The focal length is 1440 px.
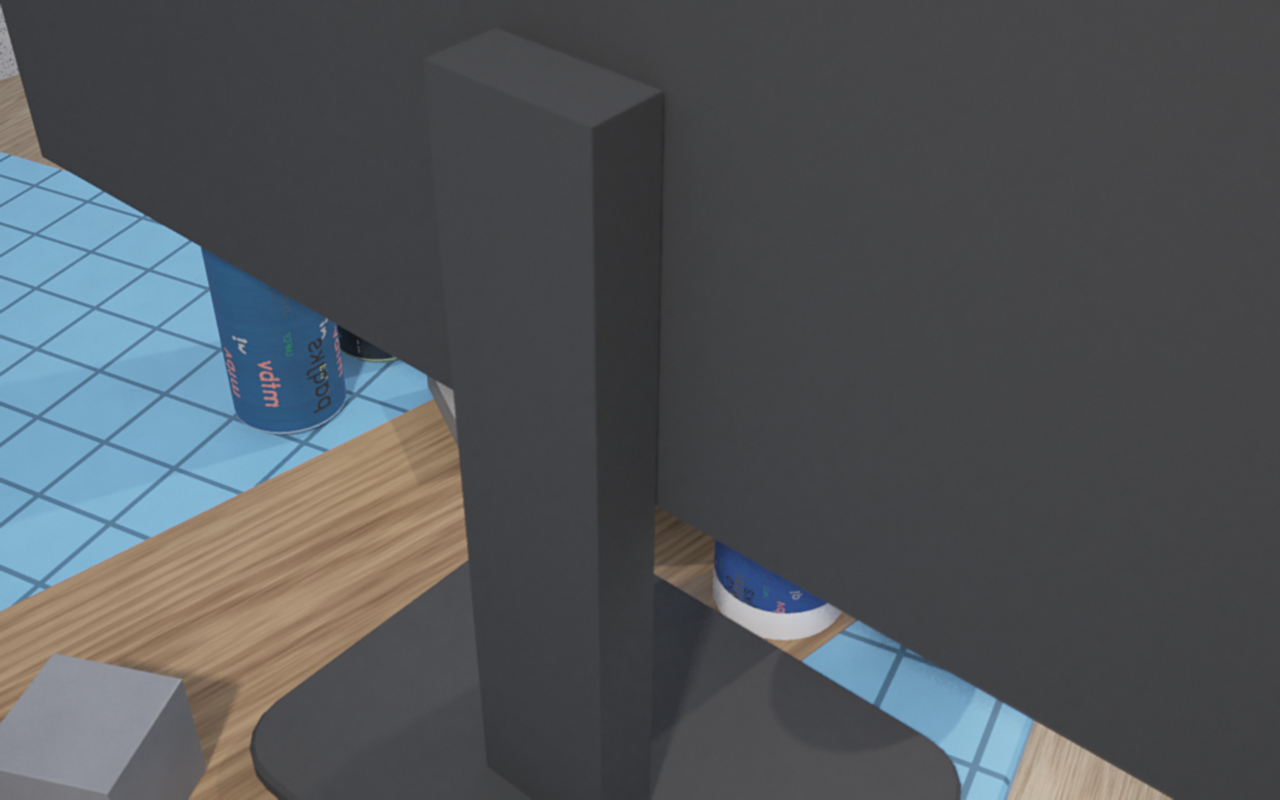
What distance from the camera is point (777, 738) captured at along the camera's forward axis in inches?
20.72

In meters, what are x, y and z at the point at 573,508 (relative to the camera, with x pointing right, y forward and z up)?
(-0.018, 0.400, -0.030)

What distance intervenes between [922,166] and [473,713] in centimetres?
31.0

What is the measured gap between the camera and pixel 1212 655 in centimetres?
31.1

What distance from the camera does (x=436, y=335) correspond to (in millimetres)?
454

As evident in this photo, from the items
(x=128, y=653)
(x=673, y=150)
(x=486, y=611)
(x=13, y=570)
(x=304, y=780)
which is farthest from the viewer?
(x=13, y=570)

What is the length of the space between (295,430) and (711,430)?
1.113 ft

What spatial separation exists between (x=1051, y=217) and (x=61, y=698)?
1.212ft

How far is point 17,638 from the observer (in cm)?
57.6

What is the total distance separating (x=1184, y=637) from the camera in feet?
1.031

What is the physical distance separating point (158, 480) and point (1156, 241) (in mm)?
499

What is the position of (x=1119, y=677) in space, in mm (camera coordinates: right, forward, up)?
(110, 332, -64)

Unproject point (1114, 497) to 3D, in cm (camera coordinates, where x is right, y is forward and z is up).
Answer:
(10.2, 30.9, -2.1)

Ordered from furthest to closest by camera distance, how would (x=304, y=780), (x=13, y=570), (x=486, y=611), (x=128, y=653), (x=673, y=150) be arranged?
(x=13, y=570) → (x=128, y=653) → (x=304, y=780) → (x=486, y=611) → (x=673, y=150)

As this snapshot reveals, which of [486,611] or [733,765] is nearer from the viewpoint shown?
[486,611]

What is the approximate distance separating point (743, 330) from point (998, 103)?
99 millimetres

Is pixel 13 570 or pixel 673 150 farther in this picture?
pixel 13 570

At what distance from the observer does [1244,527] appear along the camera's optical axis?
29.1cm

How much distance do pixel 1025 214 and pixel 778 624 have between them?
0.311 meters

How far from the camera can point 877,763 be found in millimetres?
518

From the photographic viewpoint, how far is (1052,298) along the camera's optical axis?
0.295 m

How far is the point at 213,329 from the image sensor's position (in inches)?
29.46

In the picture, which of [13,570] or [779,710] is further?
[13,570]
